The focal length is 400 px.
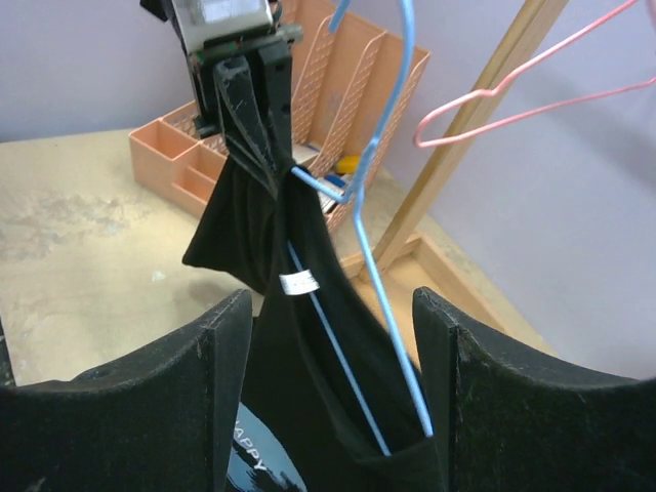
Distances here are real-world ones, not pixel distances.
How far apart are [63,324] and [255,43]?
1.401 feet

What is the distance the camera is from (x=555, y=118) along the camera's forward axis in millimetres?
593

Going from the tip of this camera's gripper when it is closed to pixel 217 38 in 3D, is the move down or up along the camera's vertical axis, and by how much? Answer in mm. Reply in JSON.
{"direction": "up", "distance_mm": 144}

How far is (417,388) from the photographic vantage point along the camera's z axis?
0.234 m

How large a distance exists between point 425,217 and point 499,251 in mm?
163

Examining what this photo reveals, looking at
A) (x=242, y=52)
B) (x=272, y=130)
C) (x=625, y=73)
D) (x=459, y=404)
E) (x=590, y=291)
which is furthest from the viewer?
(x=590, y=291)

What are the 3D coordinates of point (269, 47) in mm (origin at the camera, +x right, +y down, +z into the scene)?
(-43, -132, 259)

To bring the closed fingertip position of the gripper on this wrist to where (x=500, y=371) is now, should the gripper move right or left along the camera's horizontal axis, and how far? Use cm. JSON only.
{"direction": "right", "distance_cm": 3.2}

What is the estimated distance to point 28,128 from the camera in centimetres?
67.4

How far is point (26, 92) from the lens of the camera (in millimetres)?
635

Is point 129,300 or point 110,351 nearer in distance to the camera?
point 110,351

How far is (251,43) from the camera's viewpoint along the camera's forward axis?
0.255 m

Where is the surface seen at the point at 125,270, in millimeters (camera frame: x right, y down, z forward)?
(-291, 26, 556)

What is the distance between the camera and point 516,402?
0.064 meters

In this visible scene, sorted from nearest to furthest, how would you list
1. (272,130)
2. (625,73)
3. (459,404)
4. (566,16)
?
(459,404) < (272,130) < (625,73) < (566,16)

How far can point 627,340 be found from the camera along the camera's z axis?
0.589 m

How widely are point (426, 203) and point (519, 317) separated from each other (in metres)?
0.314

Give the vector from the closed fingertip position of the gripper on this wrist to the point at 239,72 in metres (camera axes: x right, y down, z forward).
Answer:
(-0.060, -0.130, 0.105)

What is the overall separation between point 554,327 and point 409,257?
0.269 meters

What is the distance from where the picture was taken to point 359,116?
2.459 feet

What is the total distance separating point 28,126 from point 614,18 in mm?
895

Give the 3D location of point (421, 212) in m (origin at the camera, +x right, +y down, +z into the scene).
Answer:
(0.123, -0.054, 0.568)

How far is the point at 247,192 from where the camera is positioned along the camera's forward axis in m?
0.373

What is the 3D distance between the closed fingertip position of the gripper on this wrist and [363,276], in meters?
0.498

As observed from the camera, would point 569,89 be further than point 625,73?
Yes

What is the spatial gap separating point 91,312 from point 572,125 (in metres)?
0.706

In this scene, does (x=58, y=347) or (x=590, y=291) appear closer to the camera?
(x=58, y=347)
